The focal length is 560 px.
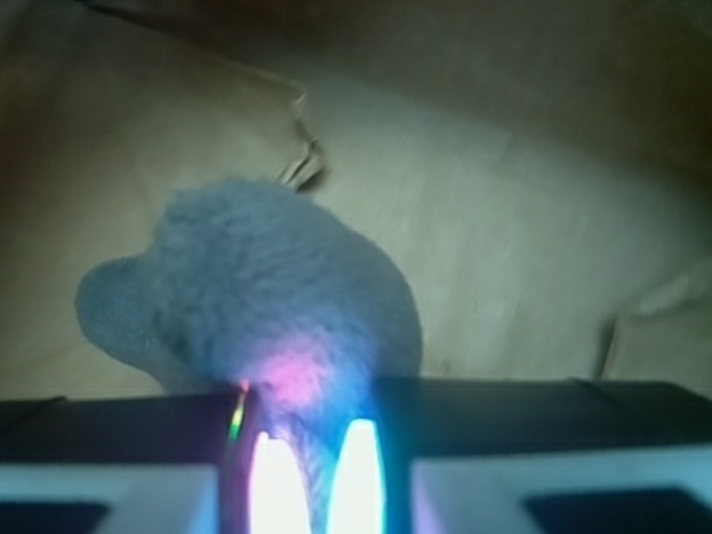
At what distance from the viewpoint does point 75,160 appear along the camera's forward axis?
0.154 metres

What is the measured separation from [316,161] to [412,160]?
28mm

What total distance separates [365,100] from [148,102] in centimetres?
6.5

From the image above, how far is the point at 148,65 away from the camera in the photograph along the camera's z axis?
0.527ft

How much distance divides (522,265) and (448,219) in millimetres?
24

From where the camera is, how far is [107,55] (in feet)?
0.524

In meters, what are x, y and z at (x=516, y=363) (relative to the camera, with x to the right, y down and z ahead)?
(0.043, 0.026, 0.155)

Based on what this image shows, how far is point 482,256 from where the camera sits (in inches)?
6.30

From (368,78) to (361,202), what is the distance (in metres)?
0.037

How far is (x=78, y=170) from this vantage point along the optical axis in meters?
0.153

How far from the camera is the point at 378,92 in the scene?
163mm

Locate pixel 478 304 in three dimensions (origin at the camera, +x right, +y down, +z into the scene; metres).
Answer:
(0.034, 0.010, 0.158)

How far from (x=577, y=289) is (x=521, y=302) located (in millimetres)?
16

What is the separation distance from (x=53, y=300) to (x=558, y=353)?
13.8 cm

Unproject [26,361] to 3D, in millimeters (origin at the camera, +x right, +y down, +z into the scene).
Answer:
(-88, 26, 142)

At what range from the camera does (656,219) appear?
0.538 feet

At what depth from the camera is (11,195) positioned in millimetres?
150

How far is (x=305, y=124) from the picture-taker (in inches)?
6.38
